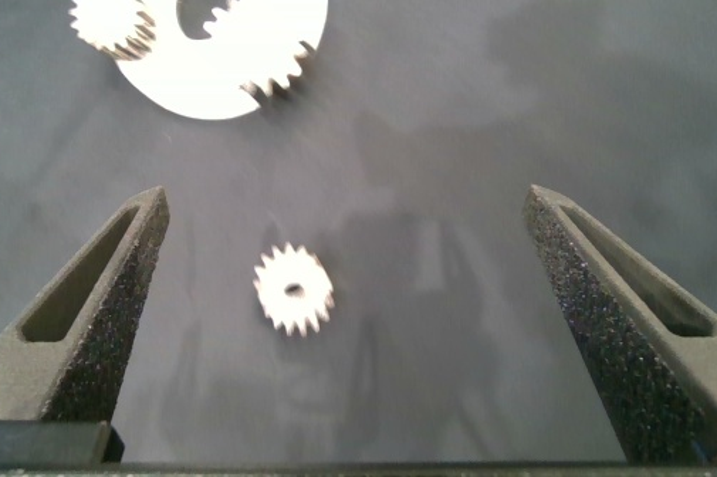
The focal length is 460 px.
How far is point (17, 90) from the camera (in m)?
0.307
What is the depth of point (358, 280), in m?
0.271
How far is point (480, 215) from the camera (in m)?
0.259
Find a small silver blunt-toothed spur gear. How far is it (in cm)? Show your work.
Position in the image: (291, 283)
Endpoints: (282, 252), (307, 326)
Size in the image = √((307 − 282)² + (326 − 252)²) = 78 px
Actual size ≈ 4.3 cm
Depth = focal length × actual size / size in the image = 460 × 4.3 / 78 = 25.4 cm
